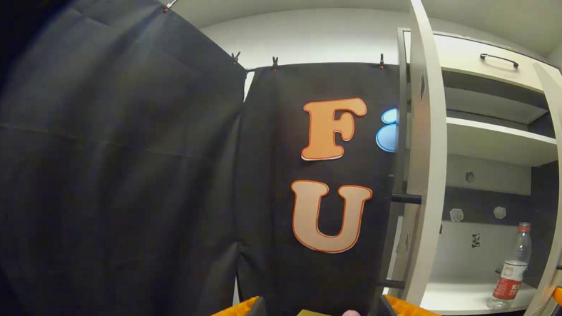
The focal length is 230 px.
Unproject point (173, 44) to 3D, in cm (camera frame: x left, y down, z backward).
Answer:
(42.3, -49.6, -69.5)

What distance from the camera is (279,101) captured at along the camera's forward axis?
105.5cm

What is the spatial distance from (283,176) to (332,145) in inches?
9.38

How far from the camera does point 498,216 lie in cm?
45.5

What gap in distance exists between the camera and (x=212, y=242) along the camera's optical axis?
755mm

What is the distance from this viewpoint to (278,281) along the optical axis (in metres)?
0.775

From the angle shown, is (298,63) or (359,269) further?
(298,63)

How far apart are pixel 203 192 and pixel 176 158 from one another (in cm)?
17.3

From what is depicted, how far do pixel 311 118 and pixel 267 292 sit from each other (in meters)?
0.840

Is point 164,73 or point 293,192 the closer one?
point 164,73

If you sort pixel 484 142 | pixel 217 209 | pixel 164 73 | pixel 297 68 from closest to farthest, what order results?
pixel 484 142 < pixel 164 73 < pixel 217 209 < pixel 297 68

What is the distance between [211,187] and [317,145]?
0.442 metres

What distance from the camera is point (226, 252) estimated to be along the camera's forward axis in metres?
0.780

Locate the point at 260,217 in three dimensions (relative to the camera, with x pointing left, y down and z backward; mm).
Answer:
(84, 262, -861)

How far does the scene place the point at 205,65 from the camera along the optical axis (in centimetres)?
86.5

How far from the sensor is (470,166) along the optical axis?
54.5cm

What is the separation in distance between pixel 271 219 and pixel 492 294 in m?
0.800

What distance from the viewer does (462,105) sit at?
1.781 feet

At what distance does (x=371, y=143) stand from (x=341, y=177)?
186 millimetres

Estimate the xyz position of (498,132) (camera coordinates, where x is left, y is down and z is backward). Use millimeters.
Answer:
(-467, -91, -329)

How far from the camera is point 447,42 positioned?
16.48 inches

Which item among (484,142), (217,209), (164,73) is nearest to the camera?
(484,142)

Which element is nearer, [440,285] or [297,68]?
[440,285]
